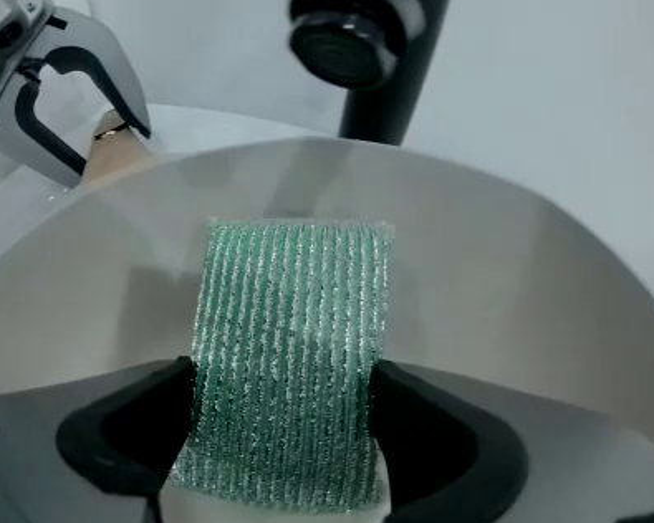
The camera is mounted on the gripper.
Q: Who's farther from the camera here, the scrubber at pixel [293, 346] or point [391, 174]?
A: Point [391, 174]
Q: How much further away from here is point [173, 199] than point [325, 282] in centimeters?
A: About 2.6 cm
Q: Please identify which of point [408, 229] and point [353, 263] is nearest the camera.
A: Point [353, 263]
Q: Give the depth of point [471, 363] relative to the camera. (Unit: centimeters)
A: About 10.8 cm
